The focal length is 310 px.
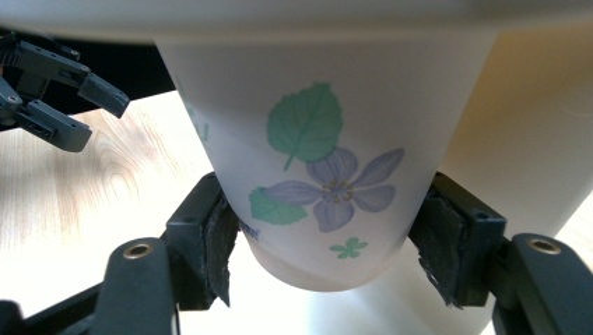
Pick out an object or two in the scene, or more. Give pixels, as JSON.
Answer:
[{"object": "paper cup", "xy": [329, 173]}]

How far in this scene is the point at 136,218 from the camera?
0.241 metres

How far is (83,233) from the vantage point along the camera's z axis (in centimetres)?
22.8

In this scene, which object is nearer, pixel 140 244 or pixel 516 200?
pixel 140 244

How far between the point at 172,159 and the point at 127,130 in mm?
93

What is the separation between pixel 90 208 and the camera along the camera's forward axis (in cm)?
25.0

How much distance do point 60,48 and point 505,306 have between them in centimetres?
35.6

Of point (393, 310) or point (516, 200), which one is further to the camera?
point (393, 310)

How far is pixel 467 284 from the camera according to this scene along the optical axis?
0.233ft

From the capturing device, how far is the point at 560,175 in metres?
0.086

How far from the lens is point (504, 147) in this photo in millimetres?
93

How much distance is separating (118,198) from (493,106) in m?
0.274

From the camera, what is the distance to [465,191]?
7.9 cm

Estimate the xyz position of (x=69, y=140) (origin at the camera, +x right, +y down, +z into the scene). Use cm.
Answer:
(-16.6, -2.0, 22.1)

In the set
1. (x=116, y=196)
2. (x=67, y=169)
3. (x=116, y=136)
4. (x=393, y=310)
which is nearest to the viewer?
(x=393, y=310)

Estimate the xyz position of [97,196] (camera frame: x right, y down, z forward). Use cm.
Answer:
(-17.3, 2.5, 26.2)

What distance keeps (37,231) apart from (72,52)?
0.530 ft

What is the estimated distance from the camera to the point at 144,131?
35.0cm
